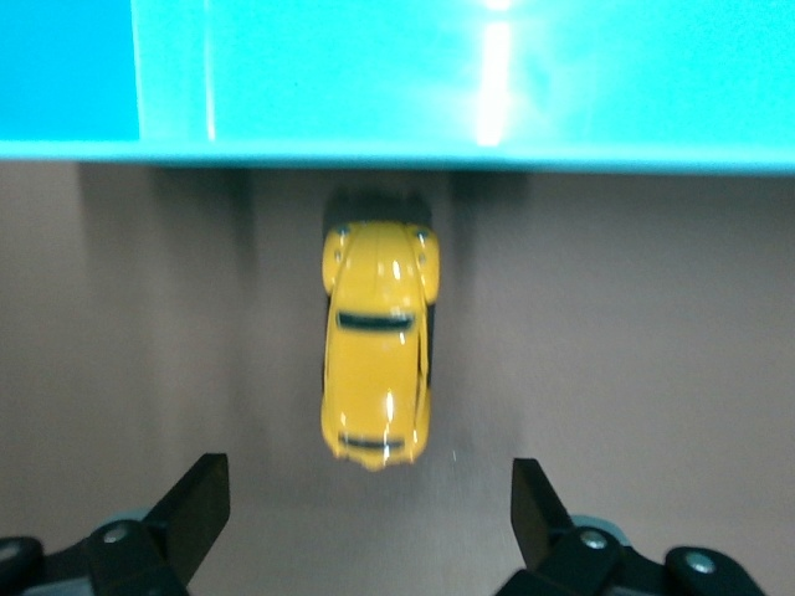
<question>Is the yellow beetle car at <379, 263>'s width under 3 centimeters? (yes/no)</question>
<answer>No.</answer>
<question>What is the longest dimension of the yellow beetle car at <379, 263> in centimetres?</question>
<answer>10.0 centimeters.</answer>
<question>Please report the distance between the lens and the yellow beetle car at <379, 263>. Report lengths in centimetres.</question>
<answer>18.5 centimeters.</answer>
